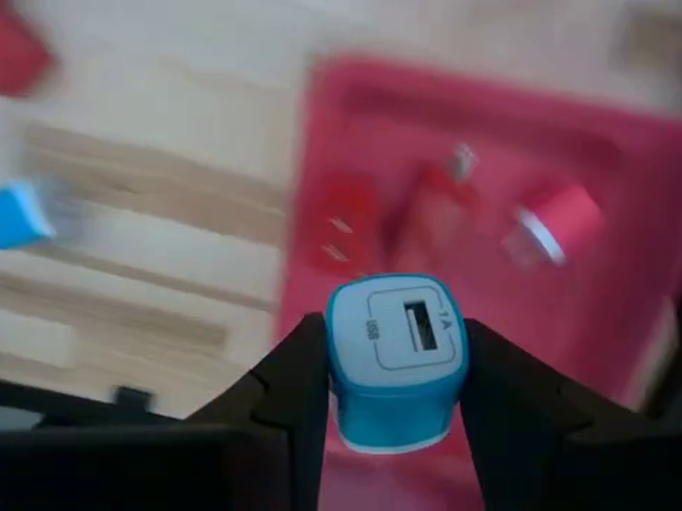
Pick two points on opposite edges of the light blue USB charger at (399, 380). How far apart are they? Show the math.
Physical size: about 4.1 cm
Opposite edges: (391, 274), (406, 452)
Size in the image = sqrt((406 - 391)^2 + (452 - 274)^2) = 179 px
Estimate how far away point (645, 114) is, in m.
0.263
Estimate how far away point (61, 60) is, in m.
0.255
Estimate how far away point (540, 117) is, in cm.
26.4
